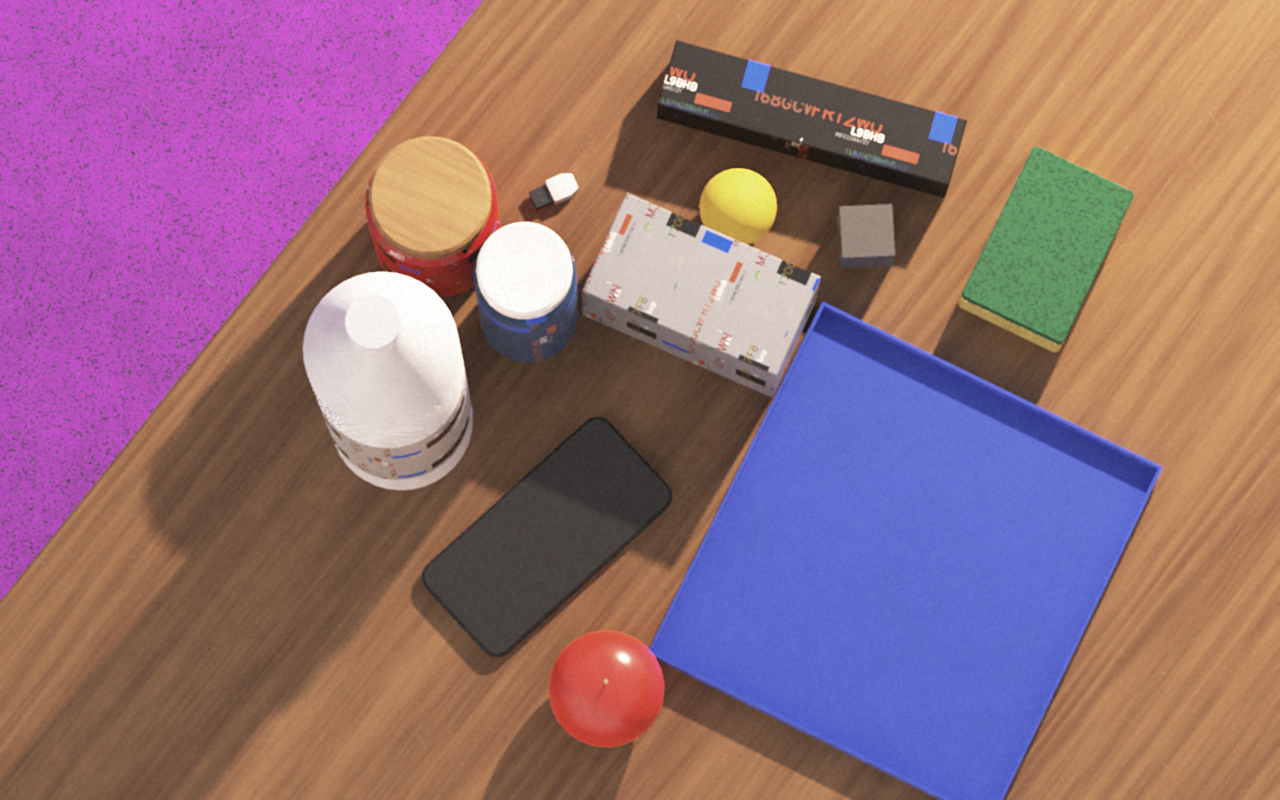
Input: how far away is the ball at column 738, row 205 from the camera in this shot
Use cm.
Output: Close to 260 cm.
Input: Let me know whether the jar at column 526, row 292 is farther from the camera than 500 cm. Write 1 for yes and 0 for no.
Output: 0
Input: Depth to the surface at column 875, row 140, please. Use cm.
Output: I'd estimate 262 cm.
Input: Camera-to-block at column 865, row 236 range? Use cm.
Output: 261 cm from the camera.
Input: I need the actual distance from the ball at column 738, row 205 to the jar at column 526, row 292, not the on-screen one. Use cm.
Output: My estimate is 18 cm.
Input: Is it the plug at column 554, row 191 or the surface at column 184, row 173 that's farther from the camera?
Output: The surface at column 184, row 173 sits farther back.
Input: How far back from the lens is the surface at column 1094, row 200? Use cm.
Output: It's roughly 262 cm from the lens.
Input: Would the surface at column 953, row 429 be more than 200 cm from the camera in this shot? Write 1 for yes and 0 for no.
Output: 1
